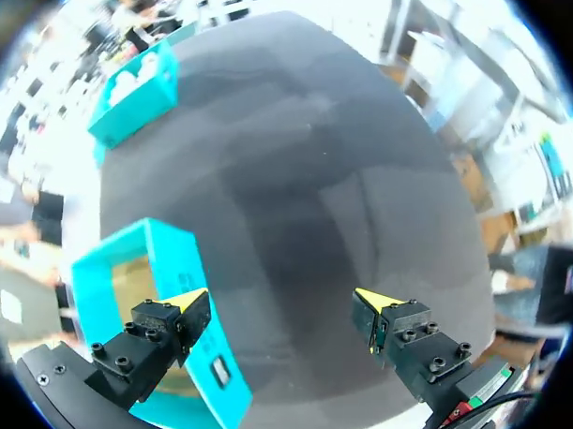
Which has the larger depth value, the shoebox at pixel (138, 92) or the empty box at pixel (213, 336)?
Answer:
The shoebox, it's more distant.
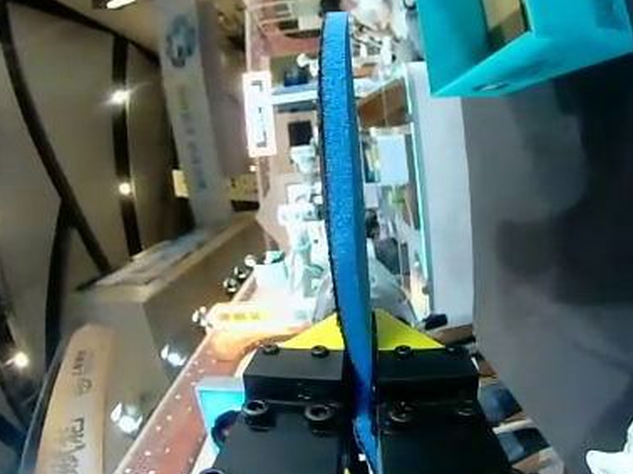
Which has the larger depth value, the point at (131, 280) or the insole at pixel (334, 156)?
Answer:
The point at (131, 280), it's more distant.
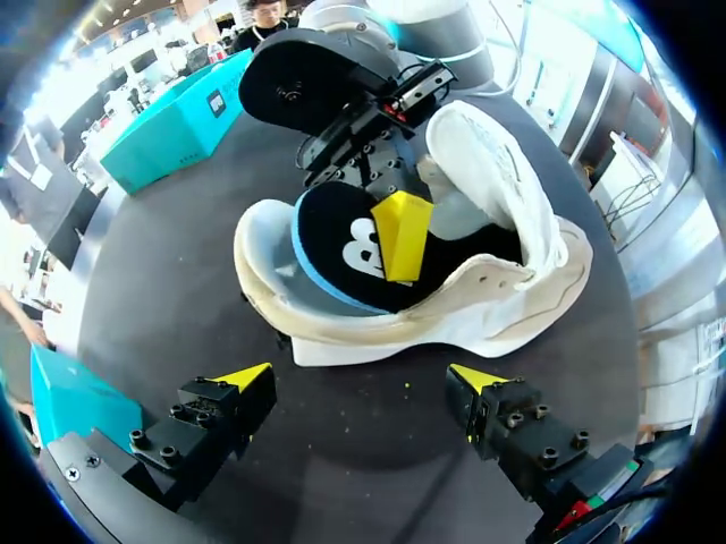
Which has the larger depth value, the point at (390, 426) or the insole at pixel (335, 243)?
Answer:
The point at (390, 426), it's more distant.
